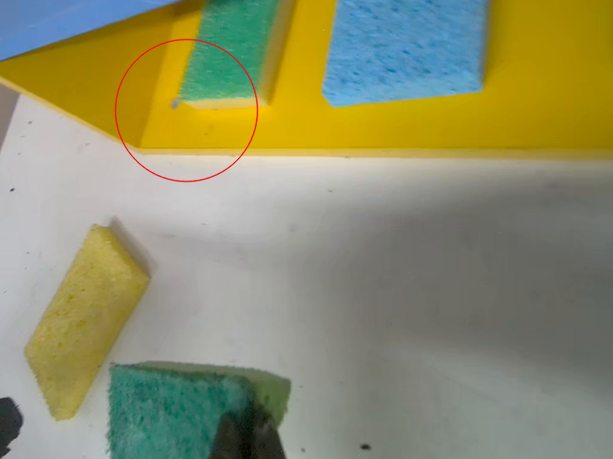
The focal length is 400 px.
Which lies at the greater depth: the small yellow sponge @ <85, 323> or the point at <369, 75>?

the small yellow sponge @ <85, 323>

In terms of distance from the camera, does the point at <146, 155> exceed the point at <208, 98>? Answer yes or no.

yes

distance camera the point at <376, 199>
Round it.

0.22 meters

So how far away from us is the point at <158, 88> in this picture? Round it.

0.32 meters

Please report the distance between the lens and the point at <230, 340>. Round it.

0.24 meters

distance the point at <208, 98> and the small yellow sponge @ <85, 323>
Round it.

0.18 meters

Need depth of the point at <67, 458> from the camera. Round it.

0.29 meters

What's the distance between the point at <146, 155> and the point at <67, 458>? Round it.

0.23 meters

